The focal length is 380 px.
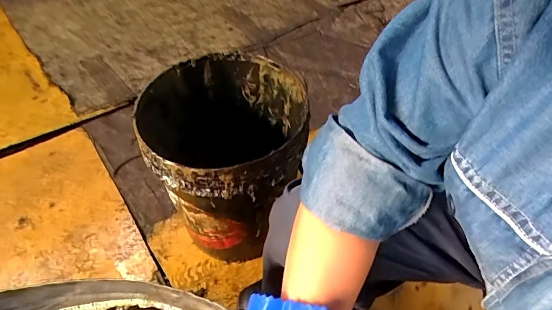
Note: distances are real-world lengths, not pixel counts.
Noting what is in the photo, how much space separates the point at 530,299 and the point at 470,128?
126 millimetres

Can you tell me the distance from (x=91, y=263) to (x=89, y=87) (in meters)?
0.527

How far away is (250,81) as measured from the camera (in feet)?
2.436

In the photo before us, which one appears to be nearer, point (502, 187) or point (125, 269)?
point (502, 187)

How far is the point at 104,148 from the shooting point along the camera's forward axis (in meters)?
0.993

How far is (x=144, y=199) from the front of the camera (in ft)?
2.922

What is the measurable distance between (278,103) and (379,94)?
468mm

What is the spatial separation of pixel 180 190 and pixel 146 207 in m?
0.318

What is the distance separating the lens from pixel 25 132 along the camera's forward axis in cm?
104.4

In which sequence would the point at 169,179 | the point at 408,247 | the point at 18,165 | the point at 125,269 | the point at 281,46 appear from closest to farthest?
the point at 408,247
the point at 169,179
the point at 125,269
the point at 18,165
the point at 281,46

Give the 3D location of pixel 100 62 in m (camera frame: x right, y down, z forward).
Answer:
(-0.516, -0.271, 1.139)

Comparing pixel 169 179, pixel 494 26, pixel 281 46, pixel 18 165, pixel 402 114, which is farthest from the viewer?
pixel 281 46

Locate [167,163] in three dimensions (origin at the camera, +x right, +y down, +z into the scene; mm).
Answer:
(-160, 12, 567)

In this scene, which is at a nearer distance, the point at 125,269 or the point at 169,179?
the point at 169,179

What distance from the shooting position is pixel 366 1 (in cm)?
134.9

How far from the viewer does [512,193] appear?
0.236 meters

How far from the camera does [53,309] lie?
462 millimetres

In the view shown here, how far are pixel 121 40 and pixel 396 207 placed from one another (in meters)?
1.072

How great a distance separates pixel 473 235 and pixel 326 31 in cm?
111.5

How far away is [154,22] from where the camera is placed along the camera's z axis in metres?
1.174

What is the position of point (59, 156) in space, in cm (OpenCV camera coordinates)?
(-55.5, 0.5, 99.0)

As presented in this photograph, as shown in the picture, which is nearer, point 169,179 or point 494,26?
point 494,26

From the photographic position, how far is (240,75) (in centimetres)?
72.8
